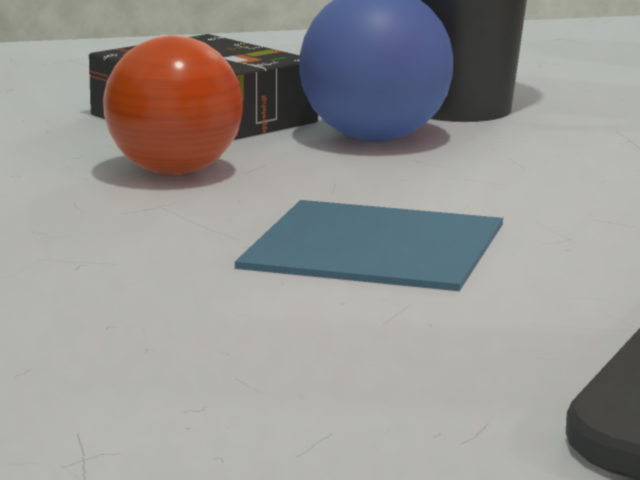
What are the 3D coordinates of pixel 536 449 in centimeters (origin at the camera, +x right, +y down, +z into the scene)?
(5.8, 5.6, 47.5)

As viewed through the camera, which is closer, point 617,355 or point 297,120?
point 617,355

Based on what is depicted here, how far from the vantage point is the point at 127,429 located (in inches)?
19.14

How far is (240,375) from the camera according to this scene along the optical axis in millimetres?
524

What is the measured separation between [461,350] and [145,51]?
0.228 metres

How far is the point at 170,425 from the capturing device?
19.25 inches

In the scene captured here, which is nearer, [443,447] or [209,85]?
[443,447]

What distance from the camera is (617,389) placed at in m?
0.490

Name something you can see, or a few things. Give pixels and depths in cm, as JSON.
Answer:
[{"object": "ball", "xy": [376, 67], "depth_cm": 74.7}]

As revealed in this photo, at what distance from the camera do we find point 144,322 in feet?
1.857

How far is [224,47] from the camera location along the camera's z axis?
83.3cm

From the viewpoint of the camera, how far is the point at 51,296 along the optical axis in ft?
1.932

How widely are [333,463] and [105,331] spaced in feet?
0.393

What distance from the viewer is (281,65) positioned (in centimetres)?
79.6

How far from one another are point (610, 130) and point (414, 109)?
0.104 meters

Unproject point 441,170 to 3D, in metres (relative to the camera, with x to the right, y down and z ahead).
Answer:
(0.051, -0.029, 0.742)

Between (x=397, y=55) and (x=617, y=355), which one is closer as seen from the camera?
(x=617, y=355)

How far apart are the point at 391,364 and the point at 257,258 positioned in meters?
0.102
